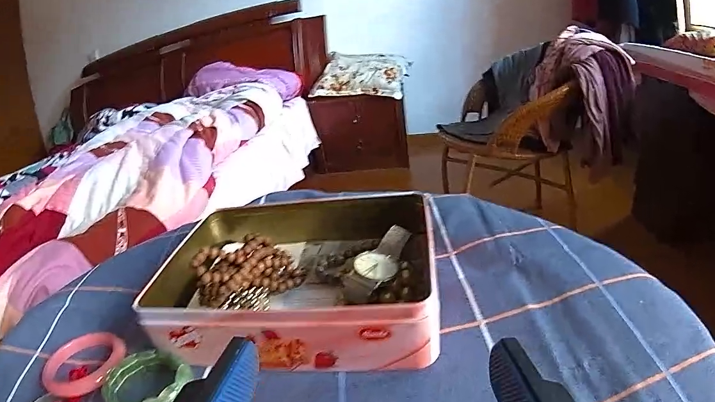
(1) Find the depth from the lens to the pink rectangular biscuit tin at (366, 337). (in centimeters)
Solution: 20.6 cm
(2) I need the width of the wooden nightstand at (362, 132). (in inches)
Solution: 18.5 in
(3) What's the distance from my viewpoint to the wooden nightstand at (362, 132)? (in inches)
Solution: 80.8 in
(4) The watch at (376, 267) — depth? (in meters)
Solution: 0.255 m
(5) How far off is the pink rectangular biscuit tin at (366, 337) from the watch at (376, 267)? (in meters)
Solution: 0.060 m
